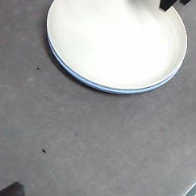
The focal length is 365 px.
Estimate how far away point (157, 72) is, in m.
0.528
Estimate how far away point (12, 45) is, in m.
0.505
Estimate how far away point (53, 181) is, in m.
0.422
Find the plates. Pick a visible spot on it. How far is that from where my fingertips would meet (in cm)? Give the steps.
Where the fingertips would meet: at (155, 190), depth: about 12.3 cm
Plates: at (114, 30), depth: about 55.6 cm
Forward = object depth - fingertip depth = 55.6 - 12.3 = 43.3 cm
Right of the fingertips: about -5.8 cm
Down from the fingertips: about -14.0 cm
Straight-line distance = sqrt(forward^2 + right^2 + down^2) = sqrt(43.3^2 + (-5.8)^2 + (-14.0)^2) = 45.9 cm
